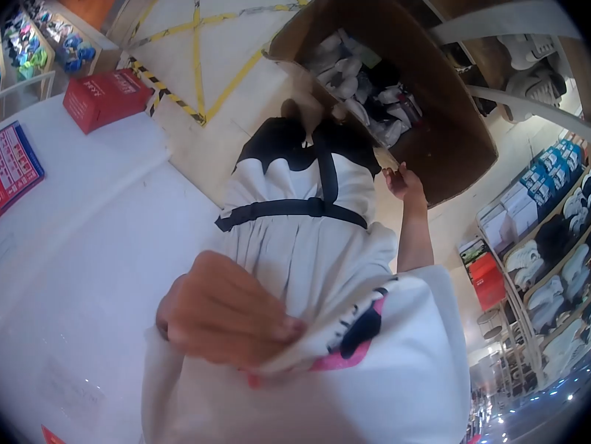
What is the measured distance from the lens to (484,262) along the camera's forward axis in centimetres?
108.7

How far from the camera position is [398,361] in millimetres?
151

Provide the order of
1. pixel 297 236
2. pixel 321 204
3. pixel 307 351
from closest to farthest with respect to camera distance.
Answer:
pixel 307 351
pixel 297 236
pixel 321 204

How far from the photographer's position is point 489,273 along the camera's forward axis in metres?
1.06

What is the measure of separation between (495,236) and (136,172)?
2217mm

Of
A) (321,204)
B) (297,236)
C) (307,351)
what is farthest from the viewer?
(321,204)

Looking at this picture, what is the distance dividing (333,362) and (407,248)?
1.083 feet

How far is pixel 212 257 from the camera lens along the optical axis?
0.15m

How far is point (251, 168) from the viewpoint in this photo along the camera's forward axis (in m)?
0.37

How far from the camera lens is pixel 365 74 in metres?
0.88

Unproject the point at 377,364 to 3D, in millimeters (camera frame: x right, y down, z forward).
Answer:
(67, 115, 148)

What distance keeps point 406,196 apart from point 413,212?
5.3 centimetres

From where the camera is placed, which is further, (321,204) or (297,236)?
(321,204)

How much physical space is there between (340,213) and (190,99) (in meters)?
1.22

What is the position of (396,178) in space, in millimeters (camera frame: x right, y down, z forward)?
(280, -118, 575)

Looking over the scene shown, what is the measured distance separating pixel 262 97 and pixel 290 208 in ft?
3.34

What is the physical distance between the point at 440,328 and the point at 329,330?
142 mm

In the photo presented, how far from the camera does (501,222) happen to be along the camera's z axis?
3.260 feet

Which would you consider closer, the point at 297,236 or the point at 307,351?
the point at 307,351

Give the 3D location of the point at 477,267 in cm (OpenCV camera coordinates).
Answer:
(121.7, 30.3, 112.1)

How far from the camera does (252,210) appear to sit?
34.8 cm

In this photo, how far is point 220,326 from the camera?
0.12m

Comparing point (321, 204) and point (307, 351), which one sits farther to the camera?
point (321, 204)
